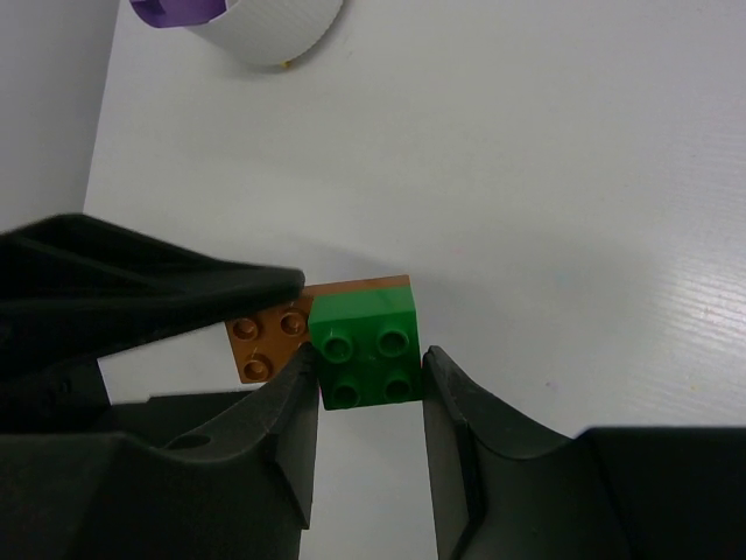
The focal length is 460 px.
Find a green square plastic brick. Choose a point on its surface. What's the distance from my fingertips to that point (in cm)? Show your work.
Where the fingertips would meet: pixel (372, 355), depth ≈ 14.9 cm
Green square plastic brick: pixel (364, 331), depth ≈ 13.2 cm
Ahead = object depth − fingertip depth = 13.2 − 14.9 = -1.7 cm
Right of the fingertips ≈ -0.2 cm
Down from the fingertips ≈ -0.9 cm
Distance = √(ahead² + right² + down²) = √((-1.7)² + (-0.2)² + (-0.9)²) = 1.9 cm
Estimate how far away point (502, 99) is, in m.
0.312
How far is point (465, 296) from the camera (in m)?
0.323
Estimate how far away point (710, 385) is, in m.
0.253
